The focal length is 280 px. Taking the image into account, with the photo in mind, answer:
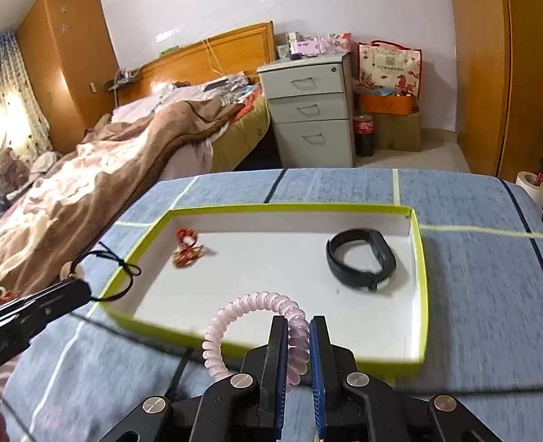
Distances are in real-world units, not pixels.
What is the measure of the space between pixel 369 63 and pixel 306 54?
333mm

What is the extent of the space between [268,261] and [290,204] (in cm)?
5.9

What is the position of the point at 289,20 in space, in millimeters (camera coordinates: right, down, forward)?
(74, -1222, 1399)

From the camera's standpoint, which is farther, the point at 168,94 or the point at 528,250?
the point at 168,94

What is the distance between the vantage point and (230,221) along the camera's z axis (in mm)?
311

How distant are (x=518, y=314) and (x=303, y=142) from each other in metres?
1.320

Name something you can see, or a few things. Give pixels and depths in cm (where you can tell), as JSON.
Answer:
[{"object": "red knot ornament", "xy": [186, 249], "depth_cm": 29.9}, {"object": "bed", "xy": [114, 175], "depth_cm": 80.5}, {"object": "pink coil hair tie", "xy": [247, 307]}, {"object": "black wristband", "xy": [360, 263]}]

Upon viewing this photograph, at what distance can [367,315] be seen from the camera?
194mm

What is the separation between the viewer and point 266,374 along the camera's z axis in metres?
0.077

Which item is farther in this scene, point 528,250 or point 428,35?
point 428,35

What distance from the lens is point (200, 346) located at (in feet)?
0.634

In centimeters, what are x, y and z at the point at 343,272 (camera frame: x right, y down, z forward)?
(5.7, 4.0, 21.6)

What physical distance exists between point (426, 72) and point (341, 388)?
1750mm

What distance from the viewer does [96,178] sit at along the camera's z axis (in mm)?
793

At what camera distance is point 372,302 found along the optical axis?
201 millimetres

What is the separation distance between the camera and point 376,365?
0.138 meters

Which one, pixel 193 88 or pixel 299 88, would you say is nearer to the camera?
pixel 299 88

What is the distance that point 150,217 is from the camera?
400mm
